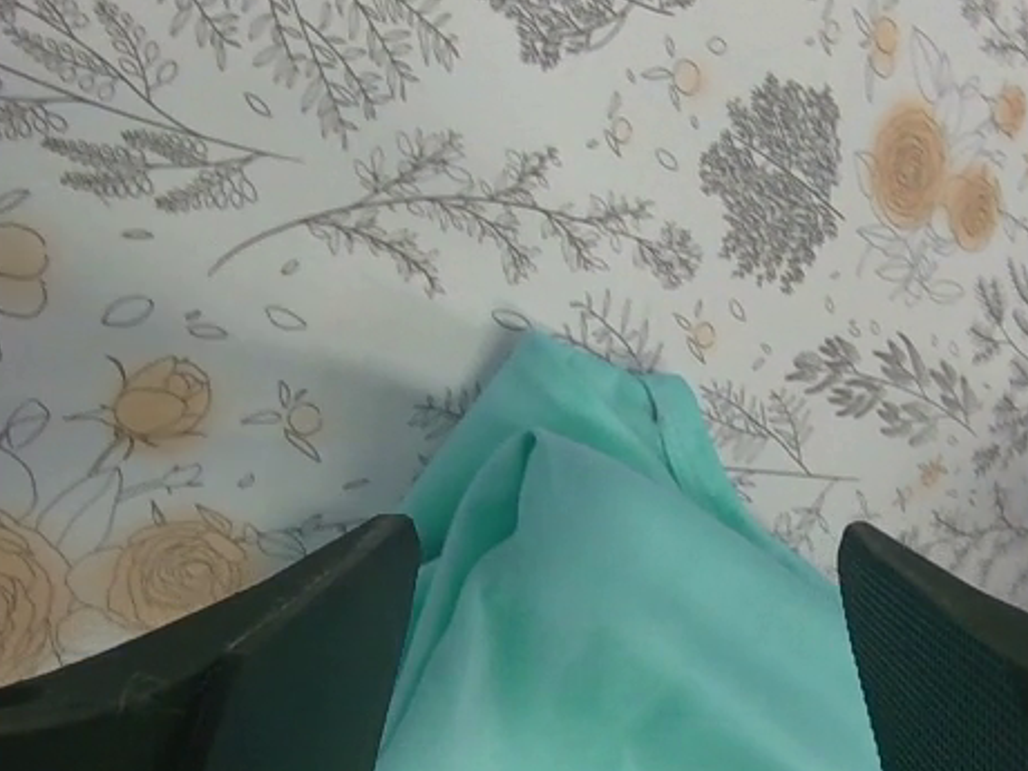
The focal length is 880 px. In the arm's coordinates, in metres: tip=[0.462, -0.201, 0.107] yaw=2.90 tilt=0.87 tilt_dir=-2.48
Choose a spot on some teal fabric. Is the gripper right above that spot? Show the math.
Teal fabric: pixel (629, 769)
Where the gripper would land: (484, 473)
Gap right in the picture: about 0.036 m
Gap up in the picture: about -0.085 m
Picture right, in the arm's axes = (cos(yaw), sin(yaw)) = (cos(2.90), sin(2.90)) = (-0.971, 0.239)
Picture up, in the arm's axes = (-sin(yaw), cos(yaw)) = (-0.239, -0.971)
Move = gap right * picture right + gap up * picture up = 0.036 * (-0.971, 0.239) + (-0.085) * (-0.239, -0.971) = (-0.015, 0.091) m
Goal = tip + move = (0.462, -0.201) + (-0.015, 0.091) = (0.447, -0.110) m
Length of the move = sqrt((-0.015)^2 + 0.091^2) = 0.092 m
Lined up (within 0.02 m)? 0.092 >= 0.02, so no
